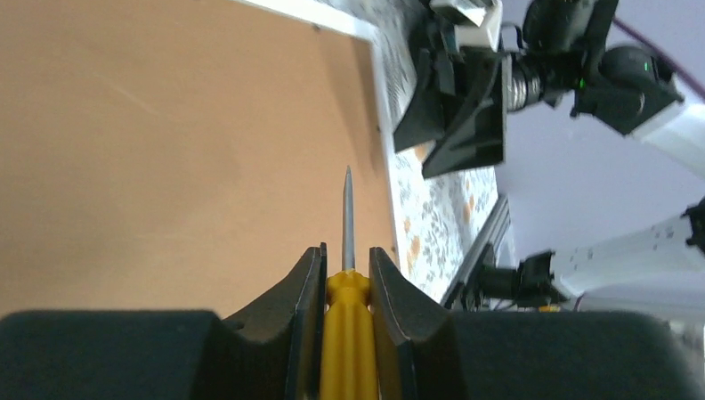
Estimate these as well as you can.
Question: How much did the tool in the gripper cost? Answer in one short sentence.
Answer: The photo doesn't show what the tool cost.

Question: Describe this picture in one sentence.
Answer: A dark gripper holds a yellow-handled tool with a thin metal shaft over a plain brown surface, with black and white robot arm parts visible on the right.

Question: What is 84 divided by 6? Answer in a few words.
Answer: It is 14.

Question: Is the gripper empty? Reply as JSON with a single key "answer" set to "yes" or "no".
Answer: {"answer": "no"}

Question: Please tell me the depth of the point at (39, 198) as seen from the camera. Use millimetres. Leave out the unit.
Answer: 161

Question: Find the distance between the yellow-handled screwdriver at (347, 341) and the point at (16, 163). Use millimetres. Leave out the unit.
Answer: 156

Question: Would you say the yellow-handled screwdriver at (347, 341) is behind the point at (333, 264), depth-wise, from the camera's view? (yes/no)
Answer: No

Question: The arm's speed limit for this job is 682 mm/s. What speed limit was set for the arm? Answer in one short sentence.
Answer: The arm's speed limit is 682 mm/s.

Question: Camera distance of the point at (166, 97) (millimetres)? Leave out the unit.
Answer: 209

